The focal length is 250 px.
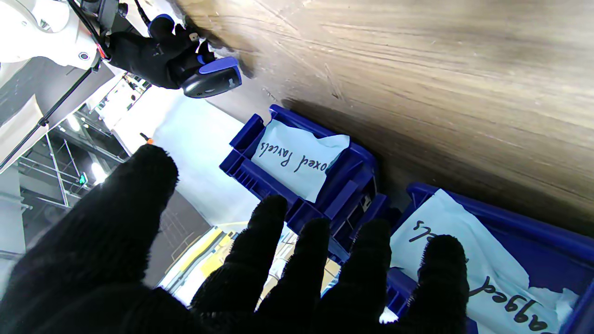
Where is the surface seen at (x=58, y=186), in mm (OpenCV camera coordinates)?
(-3153, 211, 3494)

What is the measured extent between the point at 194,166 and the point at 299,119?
25.56 inches

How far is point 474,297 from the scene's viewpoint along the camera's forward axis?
0.211 m

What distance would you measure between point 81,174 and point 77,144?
1.592ft

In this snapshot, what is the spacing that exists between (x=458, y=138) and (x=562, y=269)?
12.6cm

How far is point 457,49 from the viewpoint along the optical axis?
148 mm

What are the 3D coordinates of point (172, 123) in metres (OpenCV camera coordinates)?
(-0.482, -0.206, 1.089)

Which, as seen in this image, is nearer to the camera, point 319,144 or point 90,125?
point 319,144

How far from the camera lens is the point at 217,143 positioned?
3.011 ft

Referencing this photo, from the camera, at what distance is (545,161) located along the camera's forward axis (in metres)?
0.169

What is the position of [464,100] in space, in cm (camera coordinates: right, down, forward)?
(12.4, -4.9, 17.3)

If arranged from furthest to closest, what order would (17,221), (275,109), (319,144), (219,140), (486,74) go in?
(17,221) → (219,140) → (275,109) → (319,144) → (486,74)

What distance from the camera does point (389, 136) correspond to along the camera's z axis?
279mm

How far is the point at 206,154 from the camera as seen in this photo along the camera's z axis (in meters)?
0.920

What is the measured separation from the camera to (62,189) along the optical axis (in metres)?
3.512

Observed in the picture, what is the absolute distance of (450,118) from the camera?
197mm

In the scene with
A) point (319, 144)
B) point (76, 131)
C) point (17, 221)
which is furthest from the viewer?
point (76, 131)

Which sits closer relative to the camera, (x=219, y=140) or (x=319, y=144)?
(x=319, y=144)

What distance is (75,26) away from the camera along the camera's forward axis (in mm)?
313

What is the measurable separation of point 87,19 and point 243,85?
0.245 meters

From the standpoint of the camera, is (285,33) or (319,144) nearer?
(285,33)

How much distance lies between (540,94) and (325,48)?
0.154 meters

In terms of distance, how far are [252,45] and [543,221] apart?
0.351 meters
